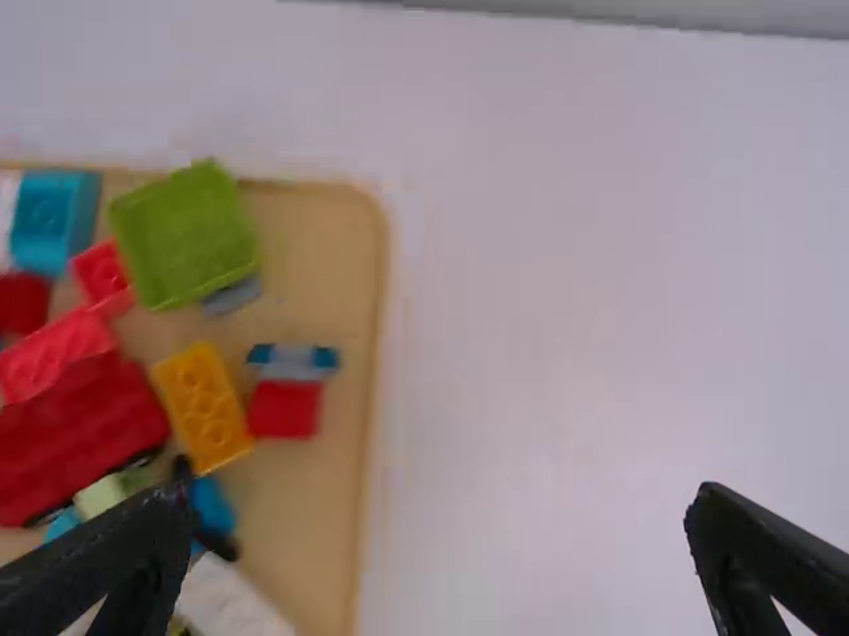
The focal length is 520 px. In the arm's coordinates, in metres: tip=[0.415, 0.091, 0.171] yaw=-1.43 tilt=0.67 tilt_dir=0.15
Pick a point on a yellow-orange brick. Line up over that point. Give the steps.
Yellow-orange brick: at (206, 404)
Going straight down, the gripper lands at: (440, 461)
Gap right in the image: about -0.124 m
Gap up in the image: about 0.031 m
Image right, in the arm's axes = (cos(yaw), sin(yaw)) = (cos(-1.43), sin(-1.43)) = (0.140, -0.990)
Image up, in the arm's axes = (-sin(yaw), cos(yaw)) = (0.990, 0.140)
Move = gap right * image right + gap up * image up = -0.124 * (0.140, -0.990) + 0.031 * (0.990, 0.140) = (0.013, 0.127) m
Target = tip + move = (0.415, 0.091) + (0.013, 0.127) = (0.428, 0.218) m
Distance to move = sqrt(0.013^2 + 0.127^2) = 0.128 m
Lined up to begin with (within 0.02 m)? 0.128 >= 0.02, so no
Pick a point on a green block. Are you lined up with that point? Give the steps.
Green block: at (187, 237)
Going straight down, the gripper lands at: (440, 461)
Gap right in the image: about -0.140 m
Gap up in the image: about 0.123 m
Image right, in the arm's axes = (cos(yaw), sin(yaw)) = (cos(-1.43), sin(-1.43)) = (0.140, -0.990)
Image up, in the arm's axes = (-sin(yaw), cos(yaw)) = (0.990, 0.140)
Move = gap right * image right + gap up * image up = -0.140 * (0.140, -0.990) + 0.123 * (0.990, 0.140) = (0.102, 0.156) m
Target = tip + move = (0.415, 0.091) + (0.102, 0.156) = (0.517, 0.247) m
Distance to move = sqrt(0.102^2 + 0.156^2) = 0.186 m
Lined up (within 0.02 m)? 0.186 >= 0.02, so no
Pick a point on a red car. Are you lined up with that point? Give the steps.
Red car: at (80, 439)
Going straight down, the gripper lands at: (440, 461)
Gap right in the image: about -0.184 m
Gap up in the image: about 0.013 m
Image right, in the arm's axes = (cos(yaw), sin(yaw)) = (cos(-1.43), sin(-1.43)) = (0.140, -0.990)
Image up, in the arm's axes = (-sin(yaw), cos(yaw)) = (0.990, 0.140)
Move = gap right * image right + gap up * image up = -0.184 * (0.140, -0.990) + 0.013 * (0.990, 0.140) = (-0.013, 0.184) m
Target = tip + move = (0.415, 0.091) + (-0.013, 0.184) = (0.402, 0.275) m
Distance to move = sqrt((-0.013)^2 + 0.184^2) = 0.184 m
Lined up (within 0.02 m)? 0.184 >= 0.02, so no
